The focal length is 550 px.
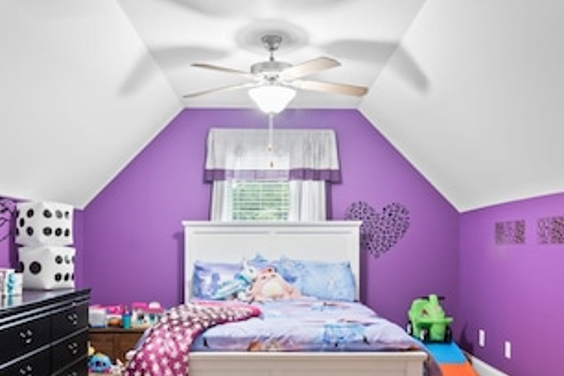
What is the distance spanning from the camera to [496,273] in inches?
179

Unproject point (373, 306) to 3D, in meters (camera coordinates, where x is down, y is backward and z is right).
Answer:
(1.21, -5.48, 0.92)

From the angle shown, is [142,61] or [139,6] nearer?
[139,6]

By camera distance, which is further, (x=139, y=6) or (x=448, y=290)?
(x=448, y=290)

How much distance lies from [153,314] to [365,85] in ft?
9.36

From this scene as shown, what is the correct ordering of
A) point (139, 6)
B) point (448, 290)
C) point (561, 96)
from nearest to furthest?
point (561, 96) < point (139, 6) < point (448, 290)

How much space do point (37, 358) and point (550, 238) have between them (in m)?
3.36

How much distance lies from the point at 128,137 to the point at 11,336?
2.53 m

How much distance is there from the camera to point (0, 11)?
2695mm

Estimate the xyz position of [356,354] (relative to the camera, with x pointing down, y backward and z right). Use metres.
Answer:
(0.93, -3.00, 0.42)

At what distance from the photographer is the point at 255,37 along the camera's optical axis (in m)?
3.92

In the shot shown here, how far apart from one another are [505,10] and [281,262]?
9.64 feet

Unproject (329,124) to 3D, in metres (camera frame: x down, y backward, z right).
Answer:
(-0.62, -5.76, 0.48)

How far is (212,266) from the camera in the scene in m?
5.17

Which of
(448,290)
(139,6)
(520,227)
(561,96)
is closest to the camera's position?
(561,96)

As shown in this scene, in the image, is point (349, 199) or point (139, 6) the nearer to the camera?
point (139, 6)

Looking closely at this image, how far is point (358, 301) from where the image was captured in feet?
17.3

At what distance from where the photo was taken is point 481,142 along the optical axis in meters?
4.10

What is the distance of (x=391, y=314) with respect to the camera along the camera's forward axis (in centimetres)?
544

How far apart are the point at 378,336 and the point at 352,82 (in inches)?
101

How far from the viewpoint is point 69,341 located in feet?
12.4

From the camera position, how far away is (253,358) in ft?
9.81

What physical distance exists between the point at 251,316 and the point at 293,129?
8.68 feet
